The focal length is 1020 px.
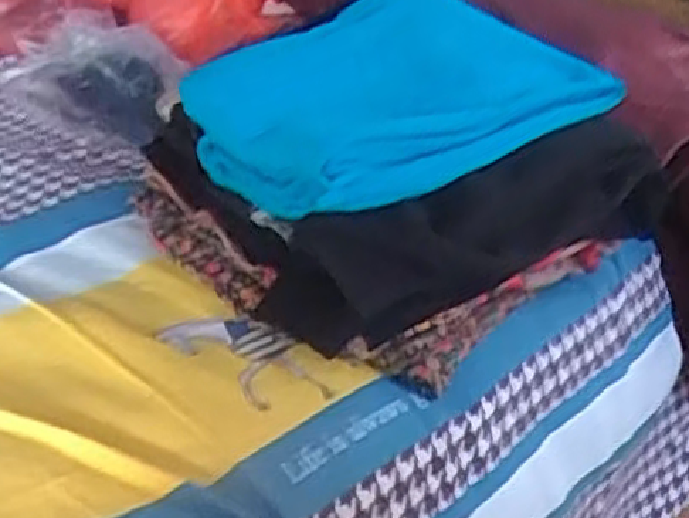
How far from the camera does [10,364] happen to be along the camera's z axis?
2.444ft

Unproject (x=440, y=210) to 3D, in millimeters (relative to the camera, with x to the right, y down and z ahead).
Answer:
(74, -37, 786)

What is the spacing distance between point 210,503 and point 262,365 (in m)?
0.135

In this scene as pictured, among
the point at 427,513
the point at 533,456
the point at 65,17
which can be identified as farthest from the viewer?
the point at 65,17

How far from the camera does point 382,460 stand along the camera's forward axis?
0.730 meters

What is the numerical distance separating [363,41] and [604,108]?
21.8cm

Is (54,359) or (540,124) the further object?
(540,124)

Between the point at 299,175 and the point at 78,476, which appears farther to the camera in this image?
the point at 299,175

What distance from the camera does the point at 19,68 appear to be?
3.913ft

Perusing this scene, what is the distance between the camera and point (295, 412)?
73.2 cm

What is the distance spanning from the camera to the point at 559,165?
0.811 meters

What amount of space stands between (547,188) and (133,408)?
0.356 meters

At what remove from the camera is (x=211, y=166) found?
0.859 meters

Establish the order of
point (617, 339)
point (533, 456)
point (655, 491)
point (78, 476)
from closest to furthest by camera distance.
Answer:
point (78, 476) → point (533, 456) → point (617, 339) → point (655, 491)

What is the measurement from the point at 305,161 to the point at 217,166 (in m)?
0.109

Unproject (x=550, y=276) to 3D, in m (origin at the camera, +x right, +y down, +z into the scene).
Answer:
(0.180, 0.015, 0.877)

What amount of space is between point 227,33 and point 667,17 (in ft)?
1.843

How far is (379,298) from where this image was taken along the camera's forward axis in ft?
2.338

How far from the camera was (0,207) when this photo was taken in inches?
37.67

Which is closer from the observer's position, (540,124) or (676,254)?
(540,124)

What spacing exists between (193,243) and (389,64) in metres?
0.230

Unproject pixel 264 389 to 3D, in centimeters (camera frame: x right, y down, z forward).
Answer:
(-5.8, 9.5, 74.6)

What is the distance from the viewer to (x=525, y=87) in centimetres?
85.1
